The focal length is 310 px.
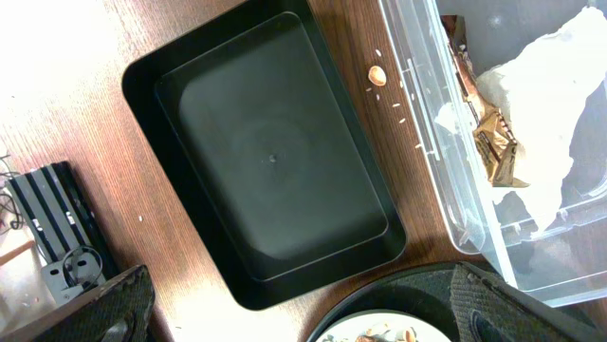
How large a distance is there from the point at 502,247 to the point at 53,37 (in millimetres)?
459

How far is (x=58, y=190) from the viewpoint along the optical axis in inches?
12.98

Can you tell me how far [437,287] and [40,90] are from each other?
1.582 feet

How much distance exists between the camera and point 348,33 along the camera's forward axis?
0.975 feet

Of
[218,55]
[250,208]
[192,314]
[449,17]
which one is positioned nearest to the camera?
[449,17]

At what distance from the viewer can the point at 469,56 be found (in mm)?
291

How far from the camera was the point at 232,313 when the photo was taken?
36.5cm

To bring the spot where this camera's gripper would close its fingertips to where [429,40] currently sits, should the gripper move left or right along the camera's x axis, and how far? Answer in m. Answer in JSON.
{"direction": "right", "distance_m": 0.089}

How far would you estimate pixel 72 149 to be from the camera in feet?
1.106

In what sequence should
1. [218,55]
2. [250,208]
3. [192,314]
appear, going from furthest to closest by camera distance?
[192,314] → [250,208] → [218,55]

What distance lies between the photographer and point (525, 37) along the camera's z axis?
286 millimetres

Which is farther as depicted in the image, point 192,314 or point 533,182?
point 192,314

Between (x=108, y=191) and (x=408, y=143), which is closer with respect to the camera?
(x=408, y=143)

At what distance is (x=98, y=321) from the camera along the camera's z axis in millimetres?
71

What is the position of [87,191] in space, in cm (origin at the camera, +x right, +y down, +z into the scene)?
(-24.6, 2.2, 34.6)

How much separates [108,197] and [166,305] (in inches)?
5.72

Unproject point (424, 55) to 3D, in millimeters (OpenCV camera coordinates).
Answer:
(99, -96, 253)

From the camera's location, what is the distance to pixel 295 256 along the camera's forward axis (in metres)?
0.346

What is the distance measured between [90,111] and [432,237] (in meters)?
0.392

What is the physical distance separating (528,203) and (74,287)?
19.14 inches

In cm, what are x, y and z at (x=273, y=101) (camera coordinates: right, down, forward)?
(-3.1, -7.1, 31.3)

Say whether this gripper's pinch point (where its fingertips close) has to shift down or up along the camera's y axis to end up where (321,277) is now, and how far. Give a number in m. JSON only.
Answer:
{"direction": "down", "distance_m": 0.079}

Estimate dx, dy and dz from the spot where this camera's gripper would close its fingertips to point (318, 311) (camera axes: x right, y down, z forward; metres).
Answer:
(0.017, 0.129, 0.263)

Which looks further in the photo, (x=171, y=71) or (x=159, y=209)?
(x=159, y=209)

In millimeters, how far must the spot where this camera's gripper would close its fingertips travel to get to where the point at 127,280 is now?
49

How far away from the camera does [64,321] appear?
2.44 inches

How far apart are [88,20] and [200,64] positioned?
12.3 centimetres
